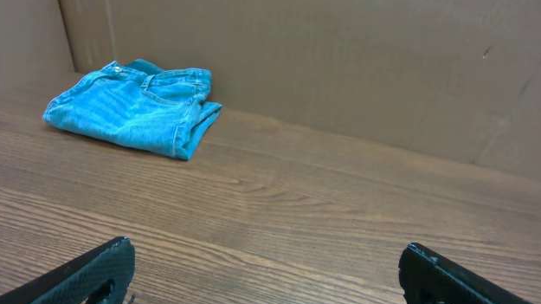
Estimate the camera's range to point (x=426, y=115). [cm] 56.8 centimetres.
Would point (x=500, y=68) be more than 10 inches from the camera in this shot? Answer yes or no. yes
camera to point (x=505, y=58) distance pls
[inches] The depth is 19.6 inches.
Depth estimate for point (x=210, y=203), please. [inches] It's roughly 13.9 inches from the lens.
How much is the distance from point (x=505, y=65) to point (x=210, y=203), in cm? ~56.6 centimetres
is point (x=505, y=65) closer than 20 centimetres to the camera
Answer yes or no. no
